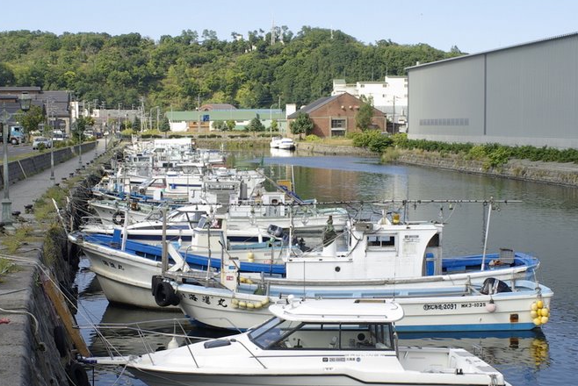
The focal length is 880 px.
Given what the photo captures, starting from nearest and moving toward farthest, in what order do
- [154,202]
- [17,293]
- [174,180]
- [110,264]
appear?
[17,293] < [110,264] < [154,202] < [174,180]

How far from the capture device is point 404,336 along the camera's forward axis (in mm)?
23422

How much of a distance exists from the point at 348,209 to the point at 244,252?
4.14m

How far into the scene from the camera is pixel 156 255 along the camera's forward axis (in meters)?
27.7

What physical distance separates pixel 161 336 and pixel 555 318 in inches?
445

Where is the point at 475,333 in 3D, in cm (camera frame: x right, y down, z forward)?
(494, 374, 2386)

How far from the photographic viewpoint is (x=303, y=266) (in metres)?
24.3

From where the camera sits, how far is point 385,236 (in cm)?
2446

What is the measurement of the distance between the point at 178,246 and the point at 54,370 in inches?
505

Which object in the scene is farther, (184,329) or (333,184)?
(333,184)

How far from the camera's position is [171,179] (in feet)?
162

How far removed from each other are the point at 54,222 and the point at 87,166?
37835 millimetres

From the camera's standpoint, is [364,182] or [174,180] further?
[364,182]

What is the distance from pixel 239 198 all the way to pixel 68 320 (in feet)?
64.2

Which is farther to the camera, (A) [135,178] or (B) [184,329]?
(A) [135,178]

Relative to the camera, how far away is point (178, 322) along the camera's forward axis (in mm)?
24650

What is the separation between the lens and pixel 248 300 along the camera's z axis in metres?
22.6

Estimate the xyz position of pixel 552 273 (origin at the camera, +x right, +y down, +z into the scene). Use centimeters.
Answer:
(952, 291, 3270)

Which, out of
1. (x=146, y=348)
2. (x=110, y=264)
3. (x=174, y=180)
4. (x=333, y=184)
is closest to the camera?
(x=146, y=348)

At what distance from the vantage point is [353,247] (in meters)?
24.5

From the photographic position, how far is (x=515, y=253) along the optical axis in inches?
1033

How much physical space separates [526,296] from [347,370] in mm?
9543

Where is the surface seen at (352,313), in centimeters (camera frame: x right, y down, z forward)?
(113, 216, 1591)
